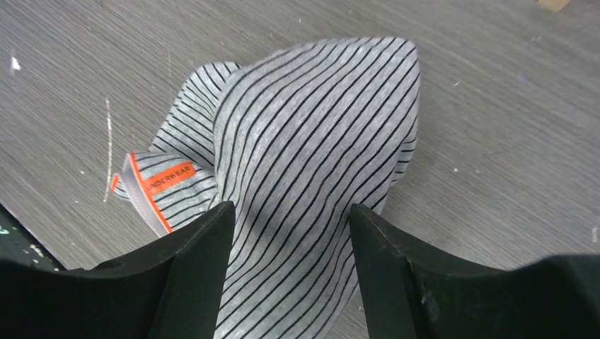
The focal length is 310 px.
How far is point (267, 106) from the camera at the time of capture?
0.152 metres

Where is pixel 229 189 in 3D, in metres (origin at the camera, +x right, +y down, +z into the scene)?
(-0.035, 0.009, 0.161)

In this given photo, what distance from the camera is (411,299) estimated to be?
0.072m

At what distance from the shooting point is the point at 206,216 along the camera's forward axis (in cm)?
12.2

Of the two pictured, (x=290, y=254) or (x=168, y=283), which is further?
(x=290, y=254)

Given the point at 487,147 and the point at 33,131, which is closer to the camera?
the point at 487,147

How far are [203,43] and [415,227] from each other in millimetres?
189

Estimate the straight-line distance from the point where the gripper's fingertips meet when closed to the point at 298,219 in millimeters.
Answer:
6

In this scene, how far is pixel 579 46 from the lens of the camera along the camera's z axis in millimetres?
168

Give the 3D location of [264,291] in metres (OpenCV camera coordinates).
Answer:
(-0.016, 0.059, 0.154)

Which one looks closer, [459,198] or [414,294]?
[414,294]

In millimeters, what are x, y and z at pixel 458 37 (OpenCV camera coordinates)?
(97, -81, 181)

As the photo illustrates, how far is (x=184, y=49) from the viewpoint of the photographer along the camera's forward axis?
0.219m

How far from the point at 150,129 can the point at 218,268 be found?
0.145 metres

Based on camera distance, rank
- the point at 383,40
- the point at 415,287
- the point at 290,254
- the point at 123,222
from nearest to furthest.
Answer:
the point at 415,287
the point at 290,254
the point at 383,40
the point at 123,222

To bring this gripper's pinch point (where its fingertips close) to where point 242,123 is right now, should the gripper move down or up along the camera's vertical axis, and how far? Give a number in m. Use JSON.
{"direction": "up", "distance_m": 0.043}

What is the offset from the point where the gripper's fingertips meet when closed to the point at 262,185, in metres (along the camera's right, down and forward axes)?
(-0.013, -0.012, 0.000)

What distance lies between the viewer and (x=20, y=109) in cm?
25.0

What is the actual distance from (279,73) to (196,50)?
89 millimetres

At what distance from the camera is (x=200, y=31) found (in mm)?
217

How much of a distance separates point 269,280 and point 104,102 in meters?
0.190

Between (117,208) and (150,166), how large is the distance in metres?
0.077

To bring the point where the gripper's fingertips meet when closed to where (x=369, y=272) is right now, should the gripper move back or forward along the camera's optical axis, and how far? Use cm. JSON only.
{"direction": "back", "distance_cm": 3.8}

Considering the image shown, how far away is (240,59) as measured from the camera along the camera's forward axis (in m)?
0.210

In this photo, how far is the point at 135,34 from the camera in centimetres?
22.8

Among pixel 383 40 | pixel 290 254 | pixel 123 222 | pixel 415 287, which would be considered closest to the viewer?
pixel 415 287
